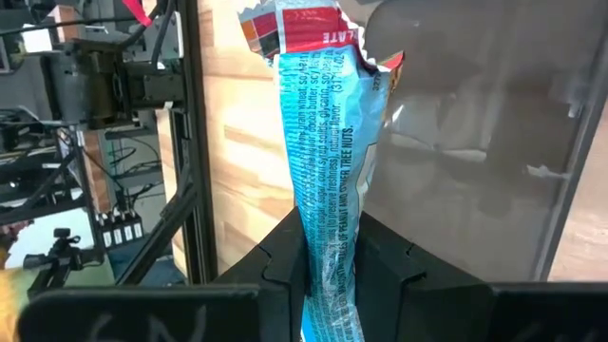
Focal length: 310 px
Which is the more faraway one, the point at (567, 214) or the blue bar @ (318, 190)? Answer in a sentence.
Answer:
Comparing how far the point at (567, 214) and the blue bar @ (318, 190) are from the camera, the farther is the point at (567, 214).
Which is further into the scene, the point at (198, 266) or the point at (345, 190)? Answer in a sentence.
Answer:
From the camera's viewpoint, the farther of the point at (198, 266) and the point at (345, 190) is the point at (198, 266).
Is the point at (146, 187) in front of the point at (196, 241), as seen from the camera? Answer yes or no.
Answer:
No.
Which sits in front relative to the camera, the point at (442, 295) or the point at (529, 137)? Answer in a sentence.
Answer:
Of the point at (442, 295) and the point at (529, 137), nearest the camera position is the point at (442, 295).
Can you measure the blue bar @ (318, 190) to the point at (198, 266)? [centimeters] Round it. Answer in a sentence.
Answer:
From the blue bar @ (318, 190) to the point at (198, 266) it is 45 cm.
